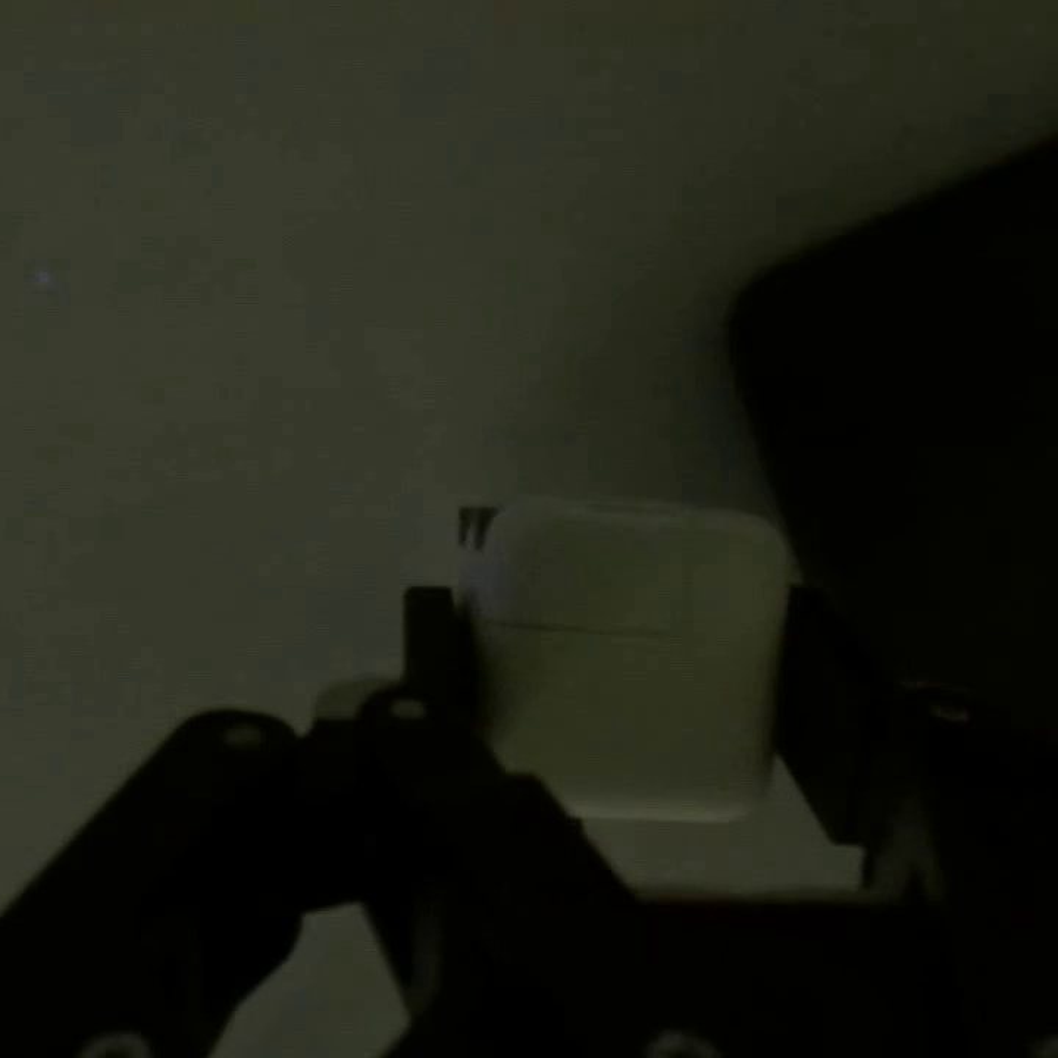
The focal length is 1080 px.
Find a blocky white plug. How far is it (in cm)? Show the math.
Pixel: (631, 678)
Endpoints: (612, 818), (624, 502)
Span in the image = √((624 − 612)² + (818 − 502)²) = 316 px
Real span ≈ 4.4 cm
Distance from the camera = focal length × real span ÷ span in the image = 1080 × 4.4 ÷ 316 = 15.0 cm
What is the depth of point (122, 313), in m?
0.17
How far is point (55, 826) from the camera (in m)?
0.18
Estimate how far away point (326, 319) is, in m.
0.18
